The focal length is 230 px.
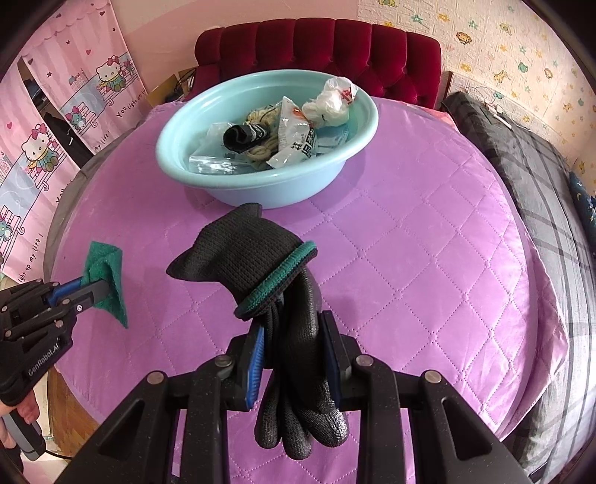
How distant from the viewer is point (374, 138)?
1.036 feet

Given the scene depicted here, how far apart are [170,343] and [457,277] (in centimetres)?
33.2

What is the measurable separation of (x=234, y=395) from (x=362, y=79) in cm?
120.6

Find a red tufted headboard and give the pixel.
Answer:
(316,47)

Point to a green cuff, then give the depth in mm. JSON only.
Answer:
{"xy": [277, 281], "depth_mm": 103}

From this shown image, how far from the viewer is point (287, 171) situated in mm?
171

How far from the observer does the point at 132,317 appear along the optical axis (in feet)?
0.760

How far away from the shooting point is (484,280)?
20.2cm

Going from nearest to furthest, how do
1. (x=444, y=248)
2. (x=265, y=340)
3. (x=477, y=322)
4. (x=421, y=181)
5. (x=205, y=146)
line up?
(x=265, y=340) → (x=477, y=322) → (x=444, y=248) → (x=205, y=146) → (x=421, y=181)

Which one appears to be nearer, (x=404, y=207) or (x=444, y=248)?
(x=444, y=248)

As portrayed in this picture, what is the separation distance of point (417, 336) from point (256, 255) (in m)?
0.182

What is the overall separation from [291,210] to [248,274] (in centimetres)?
18.1

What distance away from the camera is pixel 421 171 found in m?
0.277

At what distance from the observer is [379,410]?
5.2 cm

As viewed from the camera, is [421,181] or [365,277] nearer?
[365,277]

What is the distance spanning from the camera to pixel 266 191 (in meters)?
0.217

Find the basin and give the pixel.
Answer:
[260,187]

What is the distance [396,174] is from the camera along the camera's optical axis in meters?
0.279

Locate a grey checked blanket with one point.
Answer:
(540, 204)

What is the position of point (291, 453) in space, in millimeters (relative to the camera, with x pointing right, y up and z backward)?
(-1, -99, -85)

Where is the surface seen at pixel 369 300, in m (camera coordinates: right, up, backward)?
(0.075, -0.042, -0.216)
